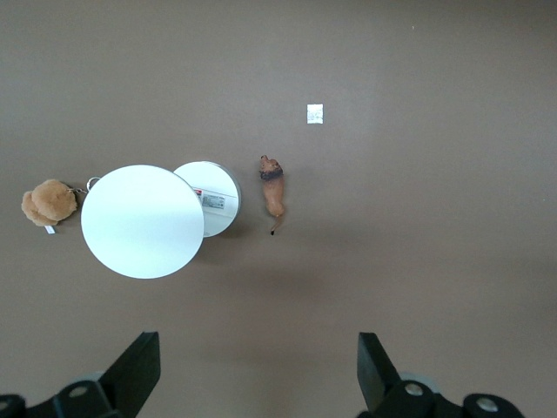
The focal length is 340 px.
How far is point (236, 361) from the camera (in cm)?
60.2
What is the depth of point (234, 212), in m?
0.53
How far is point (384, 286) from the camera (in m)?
0.57
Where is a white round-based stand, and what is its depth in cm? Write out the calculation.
Location: (213, 183)
Edge pixels: (199, 162), (228, 225)
Size in the image = sqrt((228 - 199)^2 + (225 - 162)^2) = 69 px
True size ≈ 10.6 cm
Distance from the camera = focal length * true size / size in the image = 340 * 10.6 / 69 = 52.2 cm
